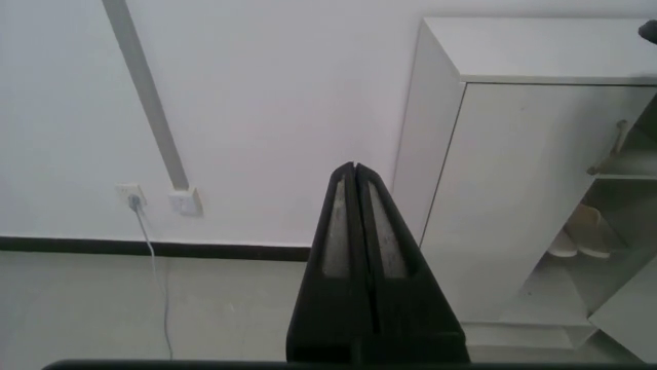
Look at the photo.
the camera and the surface at (255, 238) more than 600 millimetres apart? True or false? true
the camera and the surface at (53, 54) more than 400 millimetres apart? True or false? true
the camera and the cabinet at (533, 50) more than 1000 millimetres apart? True or false? false
the camera and the surface at (78, 243) more than 3000 millimetres apart? True or false? false
the camera and the surface at (199, 239) more than 530 millimetres apart? True or false? true
